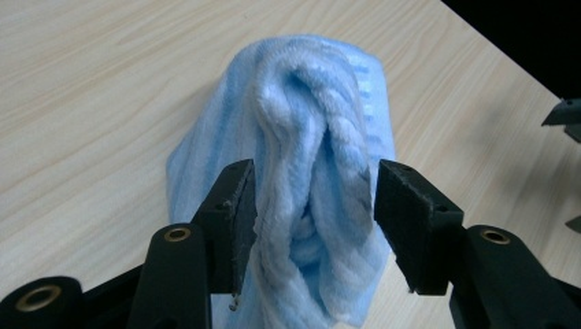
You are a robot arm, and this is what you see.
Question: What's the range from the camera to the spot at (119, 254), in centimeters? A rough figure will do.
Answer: 17 centimeters, roughly.

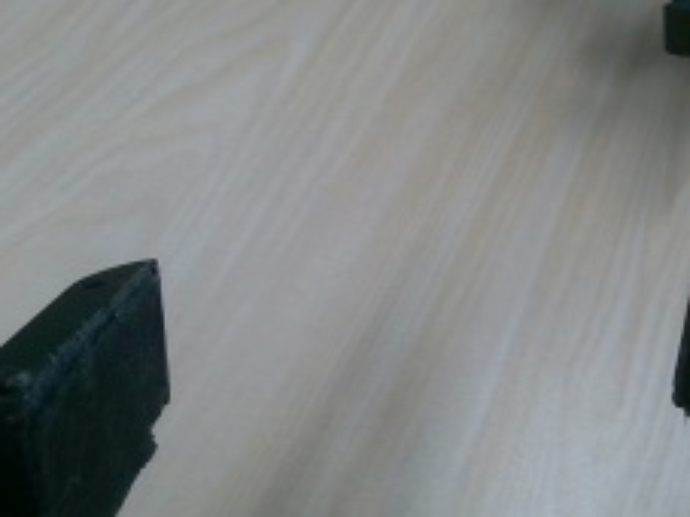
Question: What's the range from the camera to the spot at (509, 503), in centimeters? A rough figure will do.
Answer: 19 centimeters, roughly.

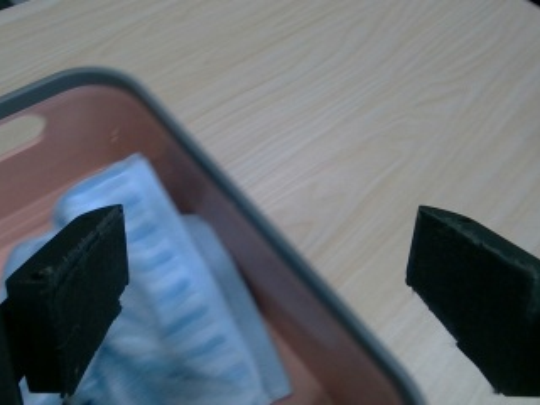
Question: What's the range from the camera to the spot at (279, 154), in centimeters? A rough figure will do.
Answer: 32 centimeters, roughly.

